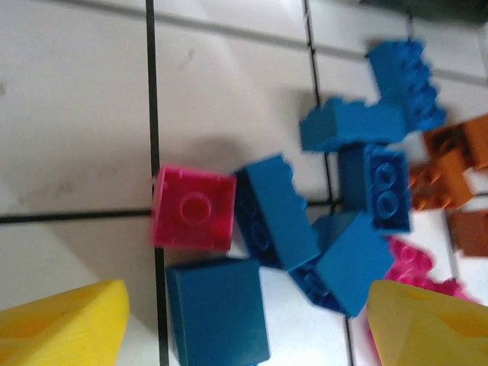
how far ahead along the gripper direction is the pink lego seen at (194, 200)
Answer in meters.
0.040
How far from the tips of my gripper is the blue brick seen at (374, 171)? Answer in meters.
0.111
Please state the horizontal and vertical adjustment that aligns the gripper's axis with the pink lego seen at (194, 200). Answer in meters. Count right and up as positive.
(-0.022, +0.011)
